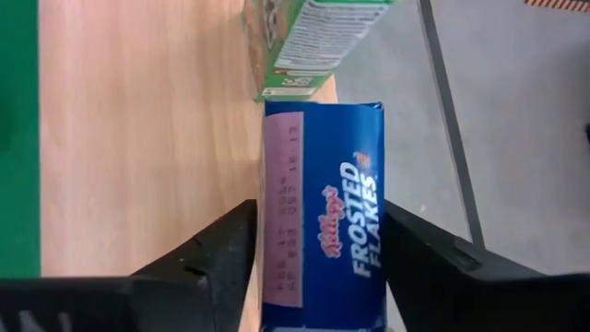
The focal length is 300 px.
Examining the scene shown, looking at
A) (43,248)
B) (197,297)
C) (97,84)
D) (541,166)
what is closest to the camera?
(197,297)

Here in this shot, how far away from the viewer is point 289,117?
8.9 cm

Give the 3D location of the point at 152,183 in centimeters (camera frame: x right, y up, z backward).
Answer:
(-9.0, -1.2, -19.0)

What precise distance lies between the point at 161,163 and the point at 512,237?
1831mm

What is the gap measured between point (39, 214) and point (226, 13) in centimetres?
17.8

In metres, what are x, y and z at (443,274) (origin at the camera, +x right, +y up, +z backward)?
(0.032, -0.024, -0.064)

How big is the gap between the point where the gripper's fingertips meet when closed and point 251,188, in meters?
0.107

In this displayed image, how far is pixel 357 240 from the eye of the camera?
8.3 cm

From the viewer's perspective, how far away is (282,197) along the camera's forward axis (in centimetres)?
8.6

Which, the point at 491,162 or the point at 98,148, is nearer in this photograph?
the point at 98,148

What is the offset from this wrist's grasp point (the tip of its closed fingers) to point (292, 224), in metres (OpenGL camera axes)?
(-0.011, 0.002, 0.025)

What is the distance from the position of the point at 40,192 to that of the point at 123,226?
4.9 centimetres

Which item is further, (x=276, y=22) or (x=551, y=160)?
(x=551, y=160)

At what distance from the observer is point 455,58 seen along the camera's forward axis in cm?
161.1

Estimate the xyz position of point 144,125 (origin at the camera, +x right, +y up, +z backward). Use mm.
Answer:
(-97, 25, -194)

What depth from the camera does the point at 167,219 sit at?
189 millimetres

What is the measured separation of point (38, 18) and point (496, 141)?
6.175ft

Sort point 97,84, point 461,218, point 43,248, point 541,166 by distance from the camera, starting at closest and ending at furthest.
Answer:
point 43,248 < point 97,84 < point 461,218 < point 541,166

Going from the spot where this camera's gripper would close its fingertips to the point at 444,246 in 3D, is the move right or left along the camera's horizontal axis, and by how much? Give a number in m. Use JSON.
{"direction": "right", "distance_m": 0.024}

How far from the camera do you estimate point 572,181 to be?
1.708 meters

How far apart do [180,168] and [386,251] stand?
14.9cm

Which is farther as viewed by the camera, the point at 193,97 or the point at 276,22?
the point at 193,97

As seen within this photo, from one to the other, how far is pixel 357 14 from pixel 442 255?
0.096 m

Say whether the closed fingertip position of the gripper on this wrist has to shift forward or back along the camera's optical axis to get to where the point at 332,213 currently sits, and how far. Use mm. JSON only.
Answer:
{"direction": "back", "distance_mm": 26}

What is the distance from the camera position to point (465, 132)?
154.6cm

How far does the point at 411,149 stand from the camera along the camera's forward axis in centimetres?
143.8

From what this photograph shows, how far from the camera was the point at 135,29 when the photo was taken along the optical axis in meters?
0.201
